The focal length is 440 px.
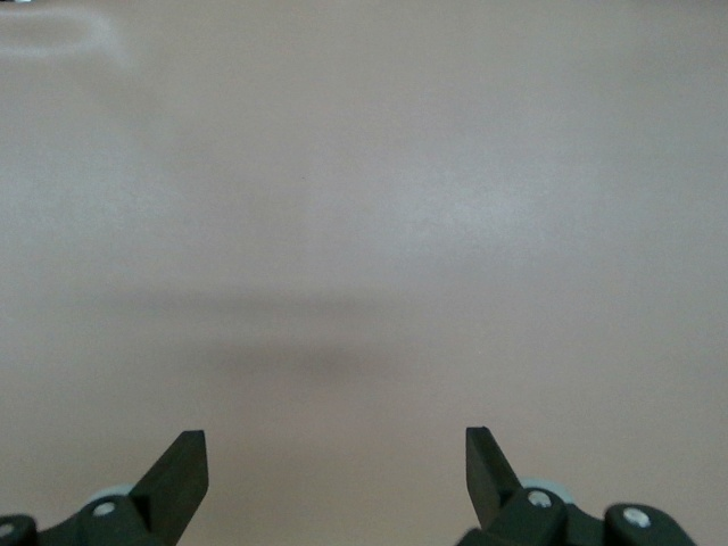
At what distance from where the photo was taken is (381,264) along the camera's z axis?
62.7cm

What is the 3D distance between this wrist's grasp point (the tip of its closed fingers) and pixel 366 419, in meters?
0.506

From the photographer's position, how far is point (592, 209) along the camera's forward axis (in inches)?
23.57

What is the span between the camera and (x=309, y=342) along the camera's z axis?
0.643m

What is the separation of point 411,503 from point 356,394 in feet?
0.599

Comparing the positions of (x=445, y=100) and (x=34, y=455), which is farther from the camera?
(x=34, y=455)

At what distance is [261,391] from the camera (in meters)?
0.653

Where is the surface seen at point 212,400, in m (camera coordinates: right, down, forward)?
(-0.232, 0.190, 0.659)

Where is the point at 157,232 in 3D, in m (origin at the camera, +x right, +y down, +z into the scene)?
(-0.309, -0.062, 0.646)

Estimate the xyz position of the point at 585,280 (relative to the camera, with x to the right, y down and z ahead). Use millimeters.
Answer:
(303, 8, 607)

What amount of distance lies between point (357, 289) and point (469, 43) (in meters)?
0.370

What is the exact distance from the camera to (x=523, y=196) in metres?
0.604

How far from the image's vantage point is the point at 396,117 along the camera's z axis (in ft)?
1.992

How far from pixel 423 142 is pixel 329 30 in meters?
0.204

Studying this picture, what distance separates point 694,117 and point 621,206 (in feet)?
0.481

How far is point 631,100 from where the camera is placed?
58.3 centimetres

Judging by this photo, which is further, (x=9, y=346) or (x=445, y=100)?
(x=9, y=346)

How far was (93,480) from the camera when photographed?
26.64 inches

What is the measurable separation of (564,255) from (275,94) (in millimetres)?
461

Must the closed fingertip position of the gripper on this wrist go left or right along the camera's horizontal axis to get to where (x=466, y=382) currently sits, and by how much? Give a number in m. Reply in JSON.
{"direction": "right", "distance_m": 0.154}

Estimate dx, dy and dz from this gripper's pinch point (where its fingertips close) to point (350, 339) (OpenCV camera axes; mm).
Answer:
(-12, 34, 475)

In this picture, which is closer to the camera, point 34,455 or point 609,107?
point 609,107

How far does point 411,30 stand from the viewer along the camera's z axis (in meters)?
0.597

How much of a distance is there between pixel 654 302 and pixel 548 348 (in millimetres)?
157

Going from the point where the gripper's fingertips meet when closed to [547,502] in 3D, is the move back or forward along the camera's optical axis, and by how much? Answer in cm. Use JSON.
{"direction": "back", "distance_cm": 6.1}
